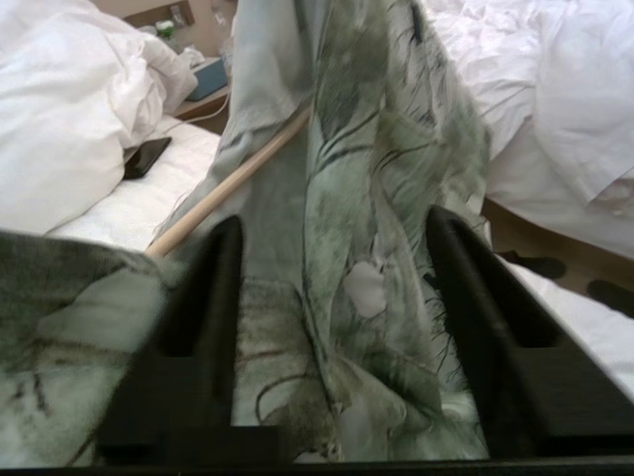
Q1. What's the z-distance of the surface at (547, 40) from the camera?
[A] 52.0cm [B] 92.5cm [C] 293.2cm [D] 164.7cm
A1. B

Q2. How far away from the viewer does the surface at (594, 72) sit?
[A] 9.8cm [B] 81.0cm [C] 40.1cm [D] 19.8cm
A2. B

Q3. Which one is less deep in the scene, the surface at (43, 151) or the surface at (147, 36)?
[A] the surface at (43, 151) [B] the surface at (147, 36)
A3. A

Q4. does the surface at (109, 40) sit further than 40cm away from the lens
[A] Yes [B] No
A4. A

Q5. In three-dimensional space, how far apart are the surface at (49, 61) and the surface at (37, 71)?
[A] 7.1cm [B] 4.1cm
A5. B

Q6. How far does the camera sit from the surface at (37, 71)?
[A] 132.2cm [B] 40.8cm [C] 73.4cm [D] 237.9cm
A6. C

